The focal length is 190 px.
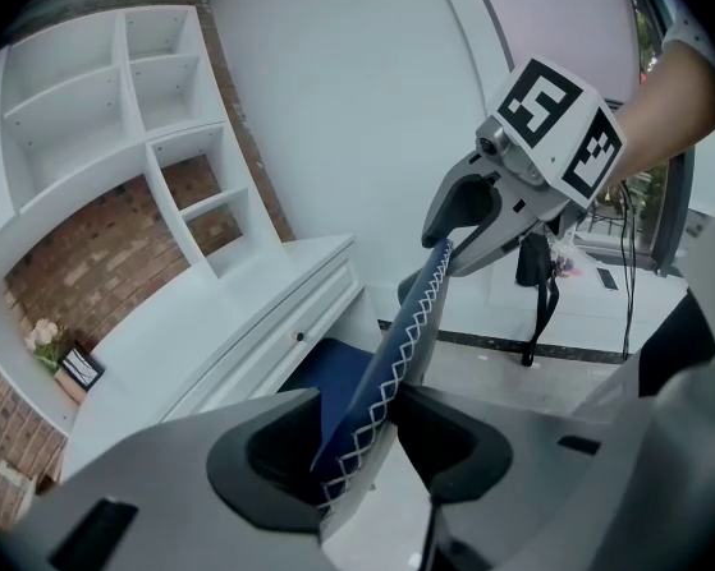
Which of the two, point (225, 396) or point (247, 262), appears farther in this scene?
point (247, 262)

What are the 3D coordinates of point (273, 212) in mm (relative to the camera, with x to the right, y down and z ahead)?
(-487, -426, 1038)

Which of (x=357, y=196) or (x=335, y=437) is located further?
(x=357, y=196)

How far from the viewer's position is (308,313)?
427 millimetres

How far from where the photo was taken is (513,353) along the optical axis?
31.36 inches

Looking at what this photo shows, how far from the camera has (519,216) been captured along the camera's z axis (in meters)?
0.12

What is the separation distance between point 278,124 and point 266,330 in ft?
3.28

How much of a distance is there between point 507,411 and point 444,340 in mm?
1069

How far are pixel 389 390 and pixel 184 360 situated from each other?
0.37 m

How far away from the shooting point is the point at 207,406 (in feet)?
0.79

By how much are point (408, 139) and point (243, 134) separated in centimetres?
87.9

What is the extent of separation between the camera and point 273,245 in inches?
28.99

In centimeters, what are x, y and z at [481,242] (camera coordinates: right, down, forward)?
(10.6, -3.8, 14.7)

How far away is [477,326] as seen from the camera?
857 mm

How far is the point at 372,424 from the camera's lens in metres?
0.09

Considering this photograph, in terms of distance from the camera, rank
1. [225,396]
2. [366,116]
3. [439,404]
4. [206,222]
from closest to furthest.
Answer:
1. [439,404]
2. [225,396]
3. [366,116]
4. [206,222]

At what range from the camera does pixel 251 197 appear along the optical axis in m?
0.64
